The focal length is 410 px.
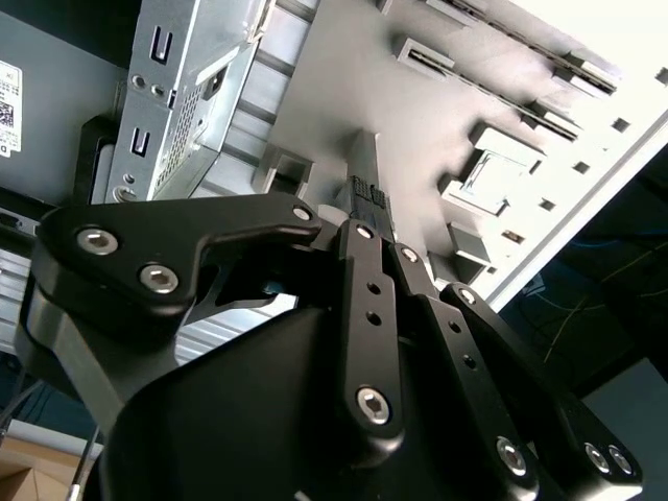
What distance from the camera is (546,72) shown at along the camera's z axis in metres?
0.293

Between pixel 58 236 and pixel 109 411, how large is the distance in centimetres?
3.1

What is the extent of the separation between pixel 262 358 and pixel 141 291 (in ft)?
0.077

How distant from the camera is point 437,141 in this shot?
32.5cm

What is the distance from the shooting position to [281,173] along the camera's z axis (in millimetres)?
335

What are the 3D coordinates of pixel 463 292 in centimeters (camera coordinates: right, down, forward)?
(4.0, 1.4, 12.7)

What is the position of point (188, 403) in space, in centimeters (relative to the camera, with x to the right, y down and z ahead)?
(-2.1, 2.2, 5.9)

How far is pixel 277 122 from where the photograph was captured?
1.059 ft

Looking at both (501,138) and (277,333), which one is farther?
(501,138)

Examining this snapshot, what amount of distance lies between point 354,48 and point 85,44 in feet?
0.601

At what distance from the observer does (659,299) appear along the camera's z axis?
146.1 centimetres

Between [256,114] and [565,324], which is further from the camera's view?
[565,324]

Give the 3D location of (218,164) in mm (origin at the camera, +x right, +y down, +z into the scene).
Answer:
(-97, -71, 350)

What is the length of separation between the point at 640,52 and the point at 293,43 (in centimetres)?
24.5

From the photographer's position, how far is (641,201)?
121.8 centimetres

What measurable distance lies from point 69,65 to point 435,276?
293 mm

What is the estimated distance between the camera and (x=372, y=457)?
0.062m

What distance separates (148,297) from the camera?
2.71 inches

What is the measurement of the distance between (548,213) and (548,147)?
0.066m

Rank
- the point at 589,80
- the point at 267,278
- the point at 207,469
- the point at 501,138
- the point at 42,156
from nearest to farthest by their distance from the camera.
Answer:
the point at 207,469
the point at 267,278
the point at 42,156
the point at 589,80
the point at 501,138

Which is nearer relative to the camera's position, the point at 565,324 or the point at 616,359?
the point at 565,324

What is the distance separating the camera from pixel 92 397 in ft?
0.227

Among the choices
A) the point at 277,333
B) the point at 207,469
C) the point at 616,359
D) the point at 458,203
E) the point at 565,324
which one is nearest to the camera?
the point at 207,469
